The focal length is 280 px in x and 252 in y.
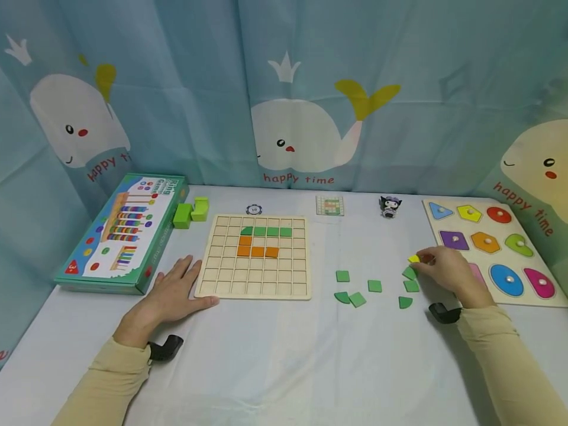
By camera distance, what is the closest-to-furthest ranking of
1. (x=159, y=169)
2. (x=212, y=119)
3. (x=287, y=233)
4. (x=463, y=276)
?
1. (x=463, y=276)
2. (x=212, y=119)
3. (x=287, y=233)
4. (x=159, y=169)

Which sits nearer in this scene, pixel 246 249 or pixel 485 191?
pixel 246 249

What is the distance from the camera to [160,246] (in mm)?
592

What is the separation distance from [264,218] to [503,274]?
53.4cm

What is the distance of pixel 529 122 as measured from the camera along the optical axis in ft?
1.89

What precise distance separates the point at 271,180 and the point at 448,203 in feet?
1.53

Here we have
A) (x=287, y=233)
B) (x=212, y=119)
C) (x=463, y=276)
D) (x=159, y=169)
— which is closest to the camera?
(x=463, y=276)

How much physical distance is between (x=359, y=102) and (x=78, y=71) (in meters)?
0.60

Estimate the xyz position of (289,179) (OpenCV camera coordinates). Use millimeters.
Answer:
(15, -94, 722)

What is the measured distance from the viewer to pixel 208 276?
1.859 feet

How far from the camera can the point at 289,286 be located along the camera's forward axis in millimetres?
557

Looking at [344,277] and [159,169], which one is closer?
[344,277]

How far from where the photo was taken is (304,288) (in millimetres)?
556

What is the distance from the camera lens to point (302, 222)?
669 millimetres

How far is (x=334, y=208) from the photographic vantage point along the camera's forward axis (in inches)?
27.78

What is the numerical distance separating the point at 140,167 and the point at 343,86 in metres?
0.53

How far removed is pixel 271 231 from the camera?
2.114ft

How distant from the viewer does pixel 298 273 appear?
57.6 cm

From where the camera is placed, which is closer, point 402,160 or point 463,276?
point 463,276

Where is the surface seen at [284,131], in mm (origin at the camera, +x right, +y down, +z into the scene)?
(0, -184, 572)

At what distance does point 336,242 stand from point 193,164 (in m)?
0.40

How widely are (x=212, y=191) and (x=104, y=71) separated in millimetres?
339

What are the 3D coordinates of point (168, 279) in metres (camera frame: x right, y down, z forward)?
(-0.210, 0.135, 0.516)
